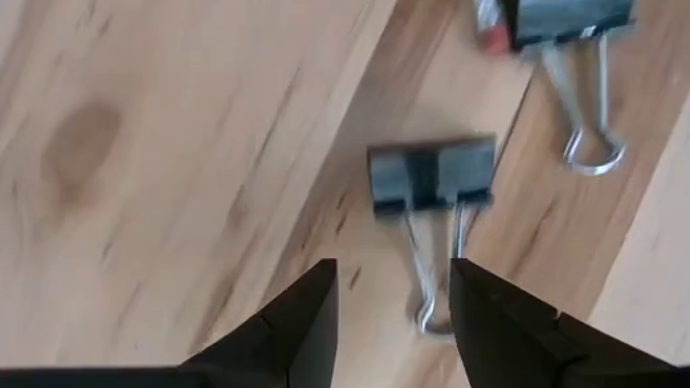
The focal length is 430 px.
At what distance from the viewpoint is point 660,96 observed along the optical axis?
119 mm

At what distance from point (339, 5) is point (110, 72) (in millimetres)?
67

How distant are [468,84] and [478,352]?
7.3 cm

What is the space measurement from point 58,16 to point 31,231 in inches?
2.37

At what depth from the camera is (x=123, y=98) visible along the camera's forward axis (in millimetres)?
121

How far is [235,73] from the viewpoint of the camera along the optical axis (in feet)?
0.40

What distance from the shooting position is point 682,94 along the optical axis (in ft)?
0.39

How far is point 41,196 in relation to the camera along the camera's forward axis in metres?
0.12

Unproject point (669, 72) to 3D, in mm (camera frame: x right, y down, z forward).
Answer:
(93, -35, 119)

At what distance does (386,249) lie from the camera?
0.390ft

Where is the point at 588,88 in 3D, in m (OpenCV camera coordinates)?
(0.069, -0.030, 0.119)

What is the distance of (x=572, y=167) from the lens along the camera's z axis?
0.12 m

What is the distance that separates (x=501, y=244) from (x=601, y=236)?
29 millimetres

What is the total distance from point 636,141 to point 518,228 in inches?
1.66

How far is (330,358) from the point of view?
89 mm

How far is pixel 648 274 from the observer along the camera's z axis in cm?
11.7

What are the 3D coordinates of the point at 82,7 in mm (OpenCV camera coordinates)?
(-73, -52, 122)

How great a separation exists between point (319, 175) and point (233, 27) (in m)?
0.05
